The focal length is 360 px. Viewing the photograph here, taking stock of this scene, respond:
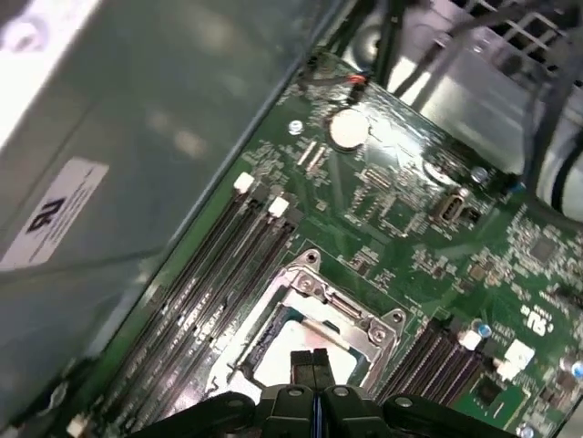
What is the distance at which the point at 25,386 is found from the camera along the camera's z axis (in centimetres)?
13.8

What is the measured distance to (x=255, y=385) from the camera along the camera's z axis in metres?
0.18

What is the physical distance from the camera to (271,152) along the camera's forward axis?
19.3cm

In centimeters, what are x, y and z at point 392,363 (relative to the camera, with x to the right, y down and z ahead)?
(5.4, 7.5, 19.1)

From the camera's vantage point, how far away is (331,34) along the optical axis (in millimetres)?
202

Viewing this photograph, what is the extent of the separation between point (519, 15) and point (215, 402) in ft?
0.71

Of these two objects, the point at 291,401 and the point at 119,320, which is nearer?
the point at 291,401

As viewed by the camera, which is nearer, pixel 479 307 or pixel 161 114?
pixel 161 114

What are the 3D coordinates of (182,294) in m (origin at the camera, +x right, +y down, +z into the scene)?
(-0.057, 0.038, 0.191)

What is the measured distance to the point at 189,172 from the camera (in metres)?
0.15

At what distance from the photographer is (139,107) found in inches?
3.43

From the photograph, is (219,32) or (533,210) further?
(533,210)

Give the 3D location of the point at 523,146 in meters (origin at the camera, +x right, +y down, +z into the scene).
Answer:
(0.134, -0.044, 0.206)

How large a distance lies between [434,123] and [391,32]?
57mm

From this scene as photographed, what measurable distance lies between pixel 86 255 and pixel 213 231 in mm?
83

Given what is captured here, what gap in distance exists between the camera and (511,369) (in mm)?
173

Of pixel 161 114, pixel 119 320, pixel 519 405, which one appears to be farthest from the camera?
pixel 119 320

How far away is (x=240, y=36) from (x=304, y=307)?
0.419ft

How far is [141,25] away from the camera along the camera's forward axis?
0.07 metres

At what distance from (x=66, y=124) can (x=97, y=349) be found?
0.531 ft

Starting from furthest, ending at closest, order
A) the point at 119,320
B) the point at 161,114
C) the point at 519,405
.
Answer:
the point at 119,320 > the point at 519,405 > the point at 161,114

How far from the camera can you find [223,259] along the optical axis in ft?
0.62

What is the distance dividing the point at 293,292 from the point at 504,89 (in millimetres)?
166
